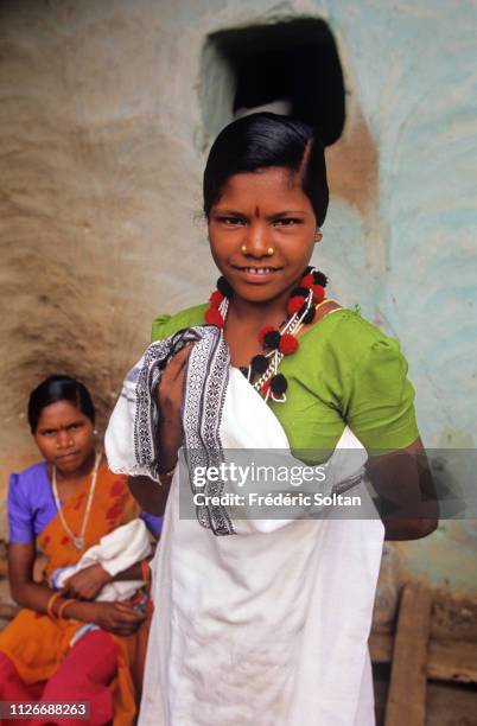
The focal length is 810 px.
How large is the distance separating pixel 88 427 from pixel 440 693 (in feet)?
4.51

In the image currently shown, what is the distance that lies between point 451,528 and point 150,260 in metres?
1.44

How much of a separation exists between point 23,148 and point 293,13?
1.15m

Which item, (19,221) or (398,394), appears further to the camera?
(19,221)

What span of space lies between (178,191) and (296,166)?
160 centimetres

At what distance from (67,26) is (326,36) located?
940 mm

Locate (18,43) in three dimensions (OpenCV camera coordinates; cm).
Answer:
(-81, -118, 298)

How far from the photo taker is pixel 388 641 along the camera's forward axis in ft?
8.92

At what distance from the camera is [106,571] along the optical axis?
2.35 meters

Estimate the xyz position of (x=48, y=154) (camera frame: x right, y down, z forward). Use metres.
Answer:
(-0.72, -0.78, 3.04)

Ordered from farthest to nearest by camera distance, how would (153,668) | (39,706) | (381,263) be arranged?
(381,263) > (39,706) > (153,668)

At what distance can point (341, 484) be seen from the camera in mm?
1438

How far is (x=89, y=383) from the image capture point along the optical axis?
321 cm

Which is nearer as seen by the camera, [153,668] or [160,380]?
[160,380]

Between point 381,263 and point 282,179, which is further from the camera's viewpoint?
point 381,263

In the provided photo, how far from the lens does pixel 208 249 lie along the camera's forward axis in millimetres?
2887

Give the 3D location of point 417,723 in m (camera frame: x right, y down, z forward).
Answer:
(0.50, 1.00, 2.25)

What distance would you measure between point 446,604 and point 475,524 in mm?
324

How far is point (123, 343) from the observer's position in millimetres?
3119

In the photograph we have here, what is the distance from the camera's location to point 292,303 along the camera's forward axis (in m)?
1.41

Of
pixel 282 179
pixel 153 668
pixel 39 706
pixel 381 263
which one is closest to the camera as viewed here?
pixel 282 179

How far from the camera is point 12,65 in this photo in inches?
118

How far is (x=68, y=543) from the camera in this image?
2.45 meters
